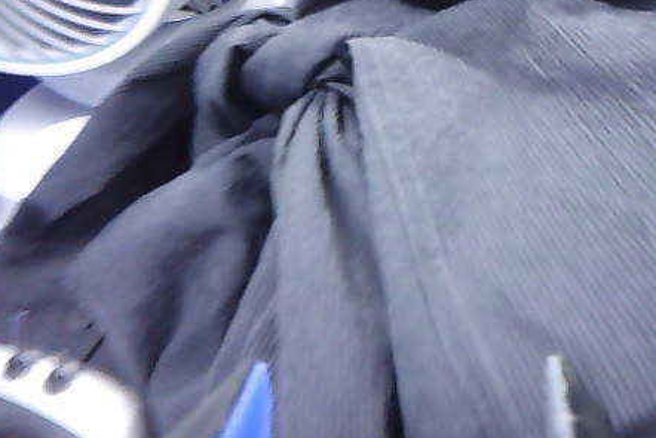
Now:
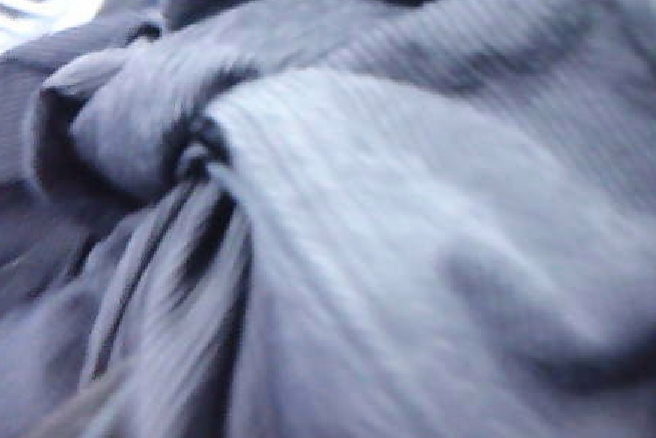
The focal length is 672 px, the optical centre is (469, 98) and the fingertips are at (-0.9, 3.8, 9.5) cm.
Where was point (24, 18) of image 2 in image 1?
[100, 34]
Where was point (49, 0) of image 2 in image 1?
[122, 20]
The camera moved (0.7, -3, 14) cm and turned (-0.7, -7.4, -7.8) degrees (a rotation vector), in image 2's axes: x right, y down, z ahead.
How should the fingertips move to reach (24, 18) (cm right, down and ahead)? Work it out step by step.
In image 1: (100, 34)
Lens distortion: small
Without the rotation = (100, 34) rotated by (0.7, 7.4, 7.8) degrees = (217, -11)
Disparity in x = 217 − 24 = 193 px
Pixels from centre = 217 − 469 = -252 px
Depth = (focal length × move right − pixels from centre × move ahead) ÷ disparity = (672 × 0.7 − (-252) × 14) ÷ 193 = (470.4 − (-3528)) ÷ 193 = 3998.4 ÷ 193 = 20.7 cm
Right of the camera = (x − centre x) × depth ÷ focal length = (24 − 469) × 20.7 ÷ 672 = -13.7 cm
Down from the camera = (y − centre y) × depth ÷ focal length = (18 − 98) × 20.7 ÷ 672 = -2.5 cm
Offset = (right, down, depth) − fingertips = (-13.7, -2.5, 20.7) − (-0.9, 3.8, 9.5) = (-12.8, -6.3, 11.2) cm
Would the fingertips close on that exact spot? no
